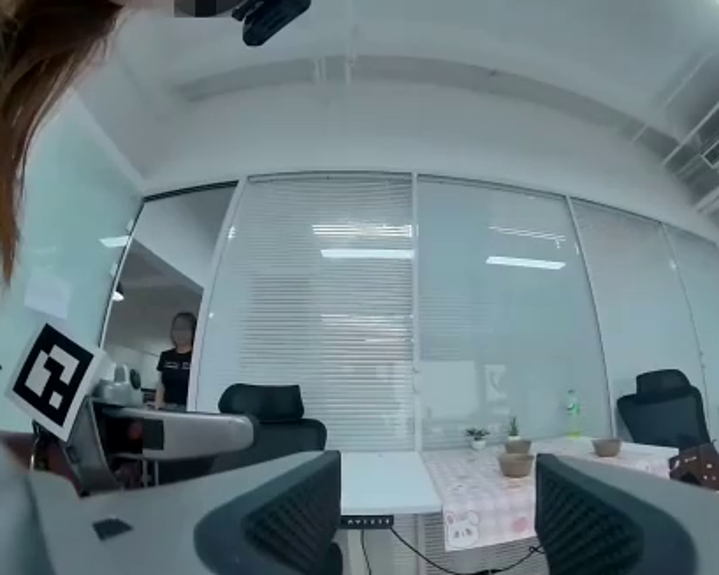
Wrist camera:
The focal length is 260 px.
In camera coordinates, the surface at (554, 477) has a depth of 2.1 in.
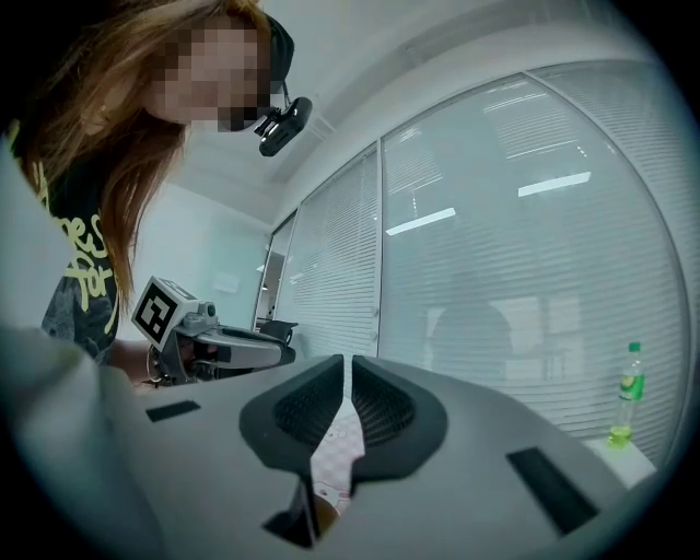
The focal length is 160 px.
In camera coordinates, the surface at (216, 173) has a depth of 73.0 in.
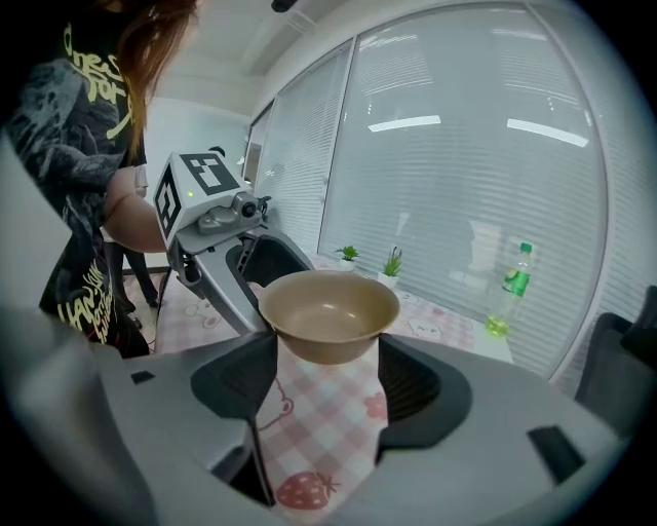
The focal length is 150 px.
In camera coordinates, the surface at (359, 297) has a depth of 4.8 in.
